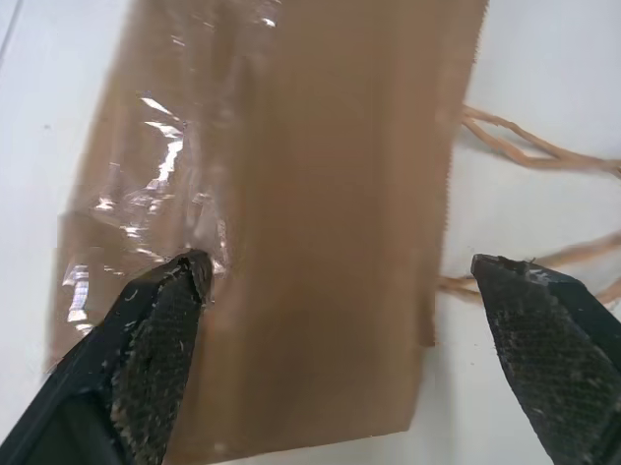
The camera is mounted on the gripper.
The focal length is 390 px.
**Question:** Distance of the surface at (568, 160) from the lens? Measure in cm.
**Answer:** About 15.0 cm from the camera.

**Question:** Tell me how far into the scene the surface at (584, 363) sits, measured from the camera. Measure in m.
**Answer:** The depth is 0.063 m.

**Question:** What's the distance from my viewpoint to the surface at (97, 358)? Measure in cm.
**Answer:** Its depth is about 6.0 cm.

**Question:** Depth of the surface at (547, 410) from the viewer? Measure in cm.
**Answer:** The depth is 7.2 cm.

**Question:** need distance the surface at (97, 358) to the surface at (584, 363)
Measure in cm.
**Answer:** They're about 7.9 cm apart.

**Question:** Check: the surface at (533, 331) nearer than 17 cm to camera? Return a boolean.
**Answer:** true

